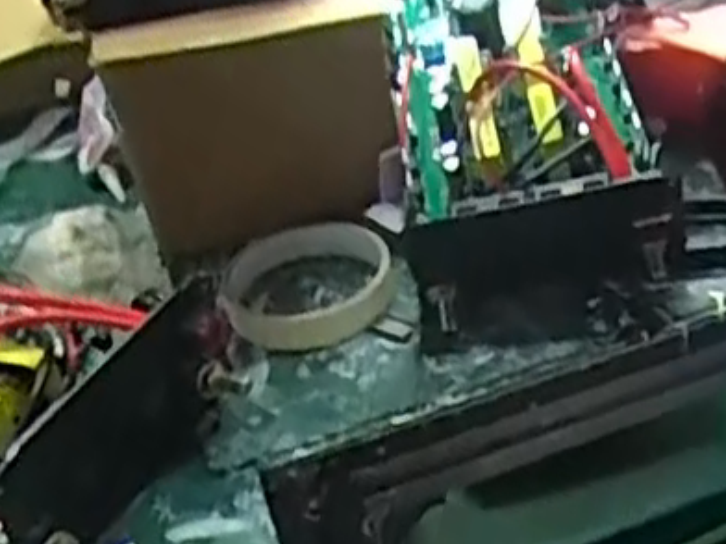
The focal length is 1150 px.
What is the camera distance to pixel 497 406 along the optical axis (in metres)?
0.53

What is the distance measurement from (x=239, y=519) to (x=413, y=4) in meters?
0.35

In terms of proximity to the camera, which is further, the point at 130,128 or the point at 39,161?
the point at 39,161

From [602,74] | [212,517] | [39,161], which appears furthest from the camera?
[39,161]

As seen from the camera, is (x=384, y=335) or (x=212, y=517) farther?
(x=384, y=335)

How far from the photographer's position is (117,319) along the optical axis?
1.718 ft

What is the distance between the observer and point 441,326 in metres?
0.55

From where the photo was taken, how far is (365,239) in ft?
2.00

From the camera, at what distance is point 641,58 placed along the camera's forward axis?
2.050ft

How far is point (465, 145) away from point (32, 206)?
292 mm

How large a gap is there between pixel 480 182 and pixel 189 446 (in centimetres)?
19.1

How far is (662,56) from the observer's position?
2.028 ft

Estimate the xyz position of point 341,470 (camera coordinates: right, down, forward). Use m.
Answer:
(-0.009, 0.089, 0.523)

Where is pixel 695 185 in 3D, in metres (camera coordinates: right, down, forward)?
(0.178, -0.046, 0.601)

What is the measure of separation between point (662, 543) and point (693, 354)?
54.3 cm

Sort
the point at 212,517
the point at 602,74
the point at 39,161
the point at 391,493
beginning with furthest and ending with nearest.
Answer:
the point at 39,161
the point at 602,74
the point at 391,493
the point at 212,517

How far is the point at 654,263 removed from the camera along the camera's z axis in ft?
1.76

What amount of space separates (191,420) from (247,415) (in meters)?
0.03

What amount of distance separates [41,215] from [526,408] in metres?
0.34

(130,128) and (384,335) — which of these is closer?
(384,335)

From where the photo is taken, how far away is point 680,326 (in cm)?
53.3

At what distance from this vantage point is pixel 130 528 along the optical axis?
49.6cm

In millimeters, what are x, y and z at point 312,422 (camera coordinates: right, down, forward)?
(-22, 67, 524)
